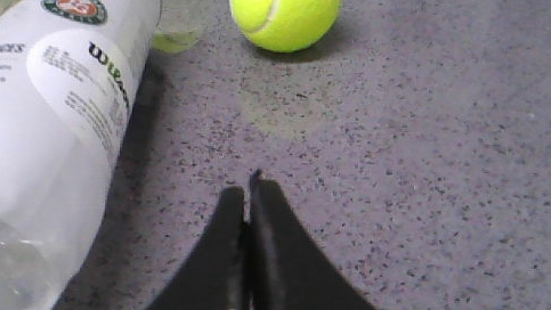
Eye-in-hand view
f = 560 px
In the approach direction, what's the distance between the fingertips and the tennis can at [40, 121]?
6.8cm

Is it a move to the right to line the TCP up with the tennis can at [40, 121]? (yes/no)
no

